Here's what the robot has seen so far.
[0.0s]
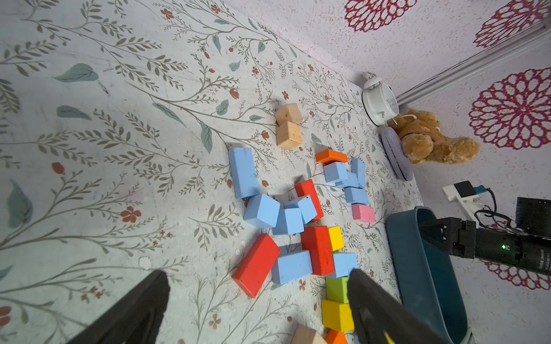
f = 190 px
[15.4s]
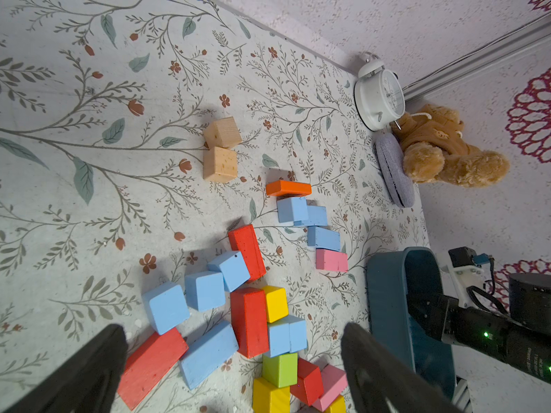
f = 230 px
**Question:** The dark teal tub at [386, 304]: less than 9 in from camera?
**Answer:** no

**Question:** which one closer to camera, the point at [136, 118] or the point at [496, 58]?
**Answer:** the point at [136, 118]

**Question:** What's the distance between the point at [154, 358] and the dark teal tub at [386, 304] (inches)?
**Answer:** approx. 14.6 in

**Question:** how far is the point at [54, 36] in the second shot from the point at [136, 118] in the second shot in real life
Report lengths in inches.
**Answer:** approx. 3.7 in

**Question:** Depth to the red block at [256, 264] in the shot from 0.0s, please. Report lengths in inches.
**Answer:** approx. 8.6 in

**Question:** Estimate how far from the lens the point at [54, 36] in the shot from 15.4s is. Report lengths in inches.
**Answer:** approx. 7.2 in

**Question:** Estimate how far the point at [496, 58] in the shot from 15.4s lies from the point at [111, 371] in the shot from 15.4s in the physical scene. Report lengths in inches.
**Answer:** approx. 34.3 in

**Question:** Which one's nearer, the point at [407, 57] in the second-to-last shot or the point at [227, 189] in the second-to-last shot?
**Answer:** the point at [227, 189] in the second-to-last shot

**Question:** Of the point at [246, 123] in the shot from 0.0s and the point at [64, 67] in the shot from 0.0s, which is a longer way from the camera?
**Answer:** the point at [246, 123] in the shot from 0.0s

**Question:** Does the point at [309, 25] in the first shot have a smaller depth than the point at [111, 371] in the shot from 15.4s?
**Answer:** no

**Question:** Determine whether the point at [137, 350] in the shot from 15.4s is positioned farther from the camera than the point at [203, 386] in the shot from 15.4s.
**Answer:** no

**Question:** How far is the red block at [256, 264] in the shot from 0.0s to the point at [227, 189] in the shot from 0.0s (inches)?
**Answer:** approx. 3.5 in

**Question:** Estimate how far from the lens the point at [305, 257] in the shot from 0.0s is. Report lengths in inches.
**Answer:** approx. 10.3 in

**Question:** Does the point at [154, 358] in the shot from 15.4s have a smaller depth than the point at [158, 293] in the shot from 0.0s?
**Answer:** no

